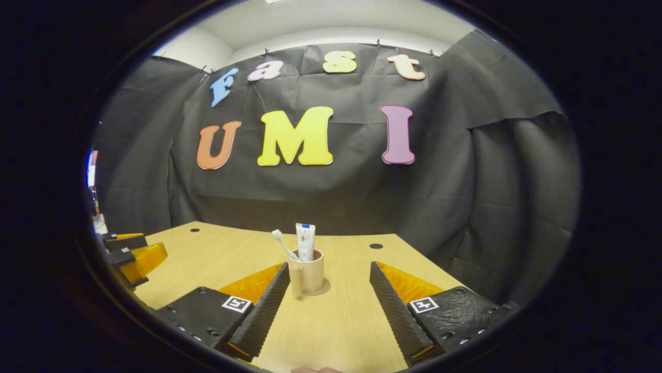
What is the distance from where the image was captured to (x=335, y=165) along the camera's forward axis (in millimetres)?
709

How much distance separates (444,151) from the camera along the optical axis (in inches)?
25.16

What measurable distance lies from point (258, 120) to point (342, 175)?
1.760 feet

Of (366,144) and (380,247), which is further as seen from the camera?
(366,144)

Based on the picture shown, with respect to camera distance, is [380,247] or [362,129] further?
[362,129]

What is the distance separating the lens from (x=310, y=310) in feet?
0.797

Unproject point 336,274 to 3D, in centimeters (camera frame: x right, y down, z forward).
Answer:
(1.2, 25.3, 39.3)

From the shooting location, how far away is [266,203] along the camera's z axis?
726mm

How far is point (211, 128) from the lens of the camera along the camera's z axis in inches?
28.41

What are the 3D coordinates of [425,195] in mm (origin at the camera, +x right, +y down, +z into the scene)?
(433, 23, 685)

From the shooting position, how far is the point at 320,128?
0.708 meters

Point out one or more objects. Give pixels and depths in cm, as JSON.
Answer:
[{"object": "coaster", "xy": [325, 288], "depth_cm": 32.8}, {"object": "cup", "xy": [306, 277], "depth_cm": 31.1}]

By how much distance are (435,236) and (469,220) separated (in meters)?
0.206

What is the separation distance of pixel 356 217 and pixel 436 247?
1.525ft

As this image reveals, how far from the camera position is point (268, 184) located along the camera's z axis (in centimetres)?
72.2

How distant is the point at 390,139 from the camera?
0.661 m

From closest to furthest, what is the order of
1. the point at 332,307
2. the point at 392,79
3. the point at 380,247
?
the point at 332,307 → the point at 380,247 → the point at 392,79

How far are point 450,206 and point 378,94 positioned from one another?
72.4cm
